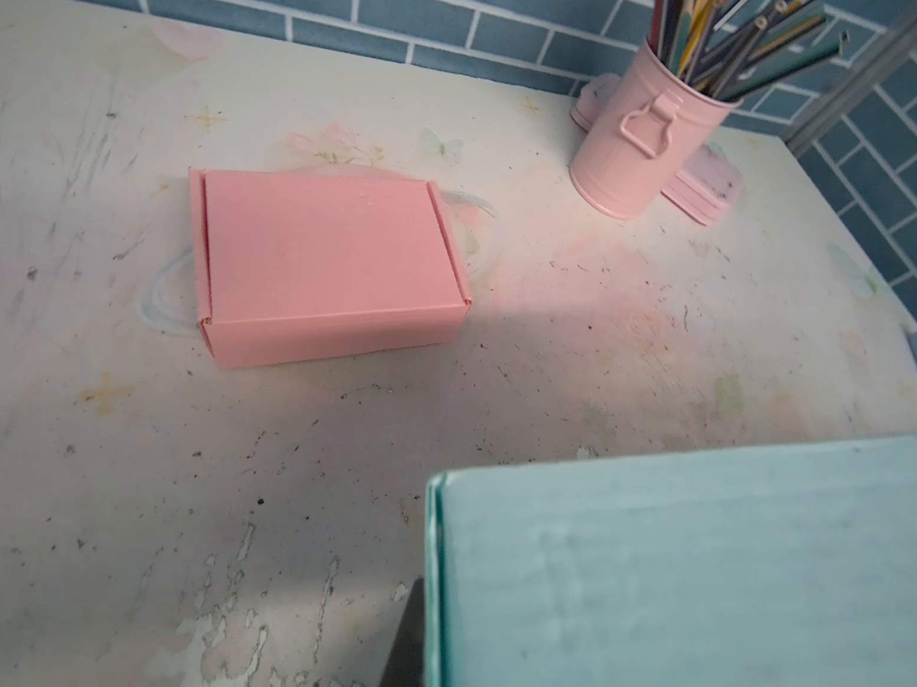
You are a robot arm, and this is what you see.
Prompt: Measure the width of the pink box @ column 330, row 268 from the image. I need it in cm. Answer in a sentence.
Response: Measured across, the pink box @ column 330, row 268 comes to 15.4 centimetres.

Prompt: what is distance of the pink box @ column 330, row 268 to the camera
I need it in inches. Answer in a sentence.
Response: The distance between the lens and the pink box @ column 330, row 268 is 9.3 inches.

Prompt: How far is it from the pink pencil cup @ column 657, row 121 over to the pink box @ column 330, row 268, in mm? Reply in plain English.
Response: Straight-line distance, the pink pencil cup @ column 657, row 121 to the pink box @ column 330, row 268: 297 millimetres.

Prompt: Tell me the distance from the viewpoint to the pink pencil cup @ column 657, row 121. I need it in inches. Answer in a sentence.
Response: The pink pencil cup @ column 657, row 121 lies at roughly 13.0 inches from the camera.

